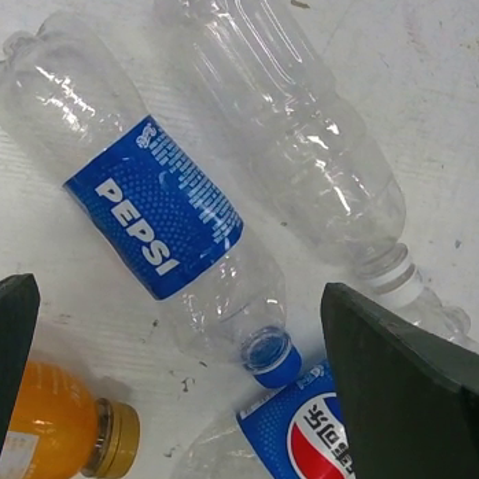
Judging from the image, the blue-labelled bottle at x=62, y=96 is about 23.0 cm long.
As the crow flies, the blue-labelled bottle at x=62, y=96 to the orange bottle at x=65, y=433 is 15.8 cm.
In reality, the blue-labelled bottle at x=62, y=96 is 5.7 cm wide.
